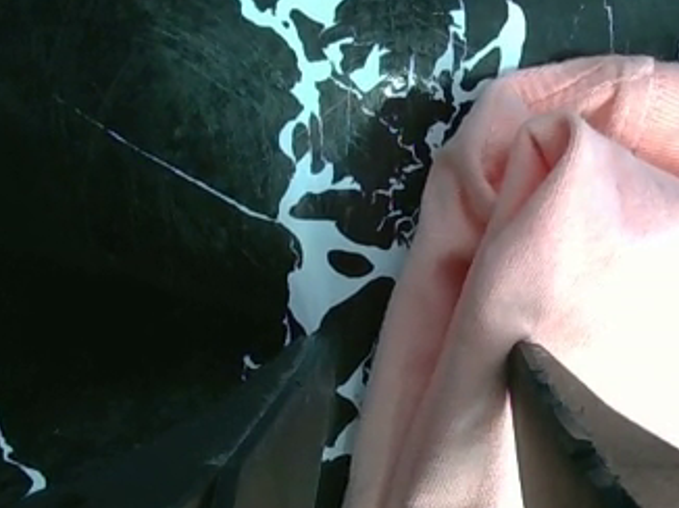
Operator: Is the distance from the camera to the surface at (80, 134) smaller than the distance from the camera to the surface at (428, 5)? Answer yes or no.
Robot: Yes
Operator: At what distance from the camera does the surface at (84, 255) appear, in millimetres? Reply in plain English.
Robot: It's about 131 millimeters away.
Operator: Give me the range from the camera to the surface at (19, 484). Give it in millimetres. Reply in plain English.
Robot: Looks like 136 millimeters.
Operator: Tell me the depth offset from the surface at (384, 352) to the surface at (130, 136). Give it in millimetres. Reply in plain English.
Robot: I'd say -24 millimeters.
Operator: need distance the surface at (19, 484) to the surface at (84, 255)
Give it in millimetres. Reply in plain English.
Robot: About 39 millimeters.
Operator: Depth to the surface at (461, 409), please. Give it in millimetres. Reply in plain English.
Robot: Roughly 144 millimeters from the viewpoint.
